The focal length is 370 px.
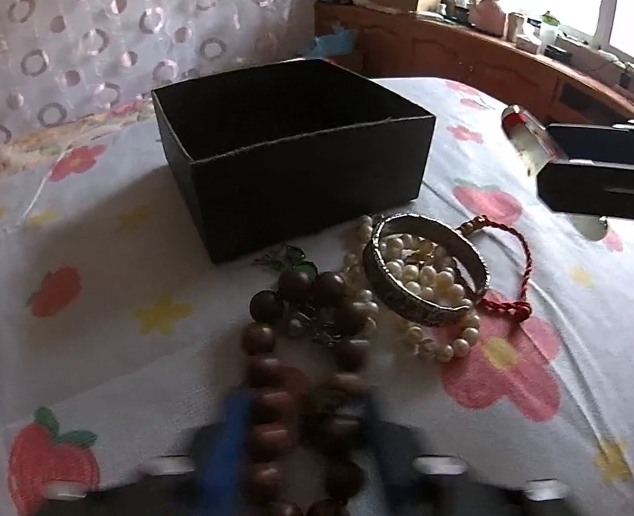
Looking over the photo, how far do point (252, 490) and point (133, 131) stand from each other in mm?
314

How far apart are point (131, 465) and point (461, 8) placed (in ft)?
6.644

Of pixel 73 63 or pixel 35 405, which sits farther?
pixel 73 63

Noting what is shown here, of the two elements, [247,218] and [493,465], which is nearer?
[493,465]

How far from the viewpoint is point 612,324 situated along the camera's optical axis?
0.151 metres

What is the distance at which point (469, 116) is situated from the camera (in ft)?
1.101

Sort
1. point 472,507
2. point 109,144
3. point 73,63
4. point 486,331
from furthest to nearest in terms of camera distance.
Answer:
point 73,63 → point 109,144 → point 486,331 → point 472,507

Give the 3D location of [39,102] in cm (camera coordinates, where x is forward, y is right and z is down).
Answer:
(134.6, -138.5, -85.5)

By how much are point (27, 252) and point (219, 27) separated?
6.485ft

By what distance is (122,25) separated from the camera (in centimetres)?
138.0

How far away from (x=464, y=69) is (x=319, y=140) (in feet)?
4.836

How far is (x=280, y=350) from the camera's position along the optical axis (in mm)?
139

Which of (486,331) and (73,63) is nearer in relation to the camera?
(486,331)

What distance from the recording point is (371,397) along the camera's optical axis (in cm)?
11.2

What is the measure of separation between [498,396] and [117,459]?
0.148m

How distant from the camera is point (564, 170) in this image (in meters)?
0.099

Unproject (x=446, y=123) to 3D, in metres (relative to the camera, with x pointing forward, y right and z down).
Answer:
(0.310, 0.120, -0.127)

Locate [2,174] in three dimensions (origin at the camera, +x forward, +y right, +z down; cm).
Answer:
(75.4, -90.7, -28.4)

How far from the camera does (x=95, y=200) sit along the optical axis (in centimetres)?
21.7

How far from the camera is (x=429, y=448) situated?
111 mm

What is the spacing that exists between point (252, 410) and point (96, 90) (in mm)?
2029

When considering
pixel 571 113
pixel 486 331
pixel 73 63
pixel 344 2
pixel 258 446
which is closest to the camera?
pixel 258 446

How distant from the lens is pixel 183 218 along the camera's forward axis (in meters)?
0.198
